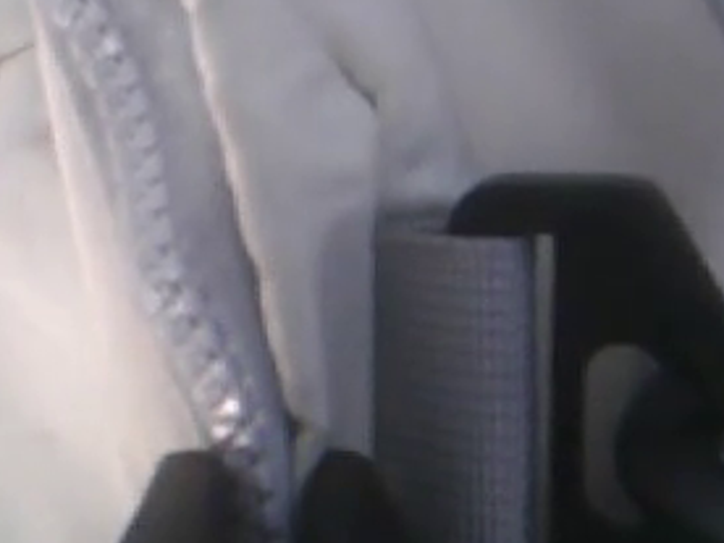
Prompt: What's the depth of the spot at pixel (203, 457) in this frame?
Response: 11.5 cm

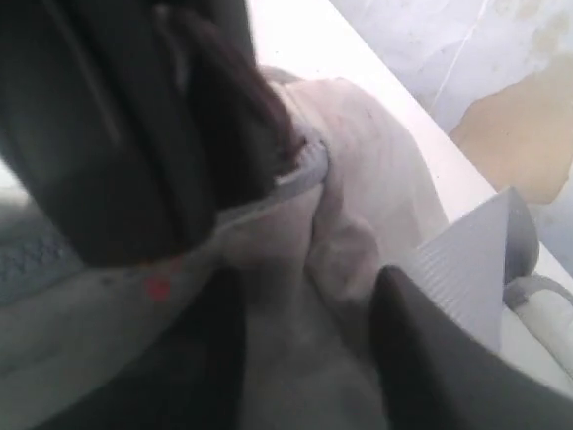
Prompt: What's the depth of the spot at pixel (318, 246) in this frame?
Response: 12.5 cm

